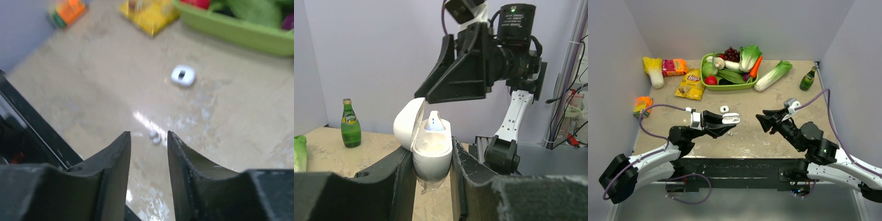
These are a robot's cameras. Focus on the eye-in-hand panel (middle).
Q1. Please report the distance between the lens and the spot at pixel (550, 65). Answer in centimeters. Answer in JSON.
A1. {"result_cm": 66.5}

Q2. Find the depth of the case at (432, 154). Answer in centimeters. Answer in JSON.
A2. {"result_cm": 10.0}

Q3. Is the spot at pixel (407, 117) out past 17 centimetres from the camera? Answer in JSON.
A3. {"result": false}

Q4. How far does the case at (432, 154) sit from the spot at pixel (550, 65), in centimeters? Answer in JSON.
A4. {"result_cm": 72.5}

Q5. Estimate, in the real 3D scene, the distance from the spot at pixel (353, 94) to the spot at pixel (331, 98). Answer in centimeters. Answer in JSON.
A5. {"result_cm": 12.1}

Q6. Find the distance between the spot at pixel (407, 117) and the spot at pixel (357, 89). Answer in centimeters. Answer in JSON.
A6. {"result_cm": 80.3}

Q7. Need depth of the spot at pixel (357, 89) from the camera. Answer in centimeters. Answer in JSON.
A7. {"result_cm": 81.0}

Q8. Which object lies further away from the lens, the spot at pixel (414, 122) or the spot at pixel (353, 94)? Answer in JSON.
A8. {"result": "spot at pixel (353, 94)"}

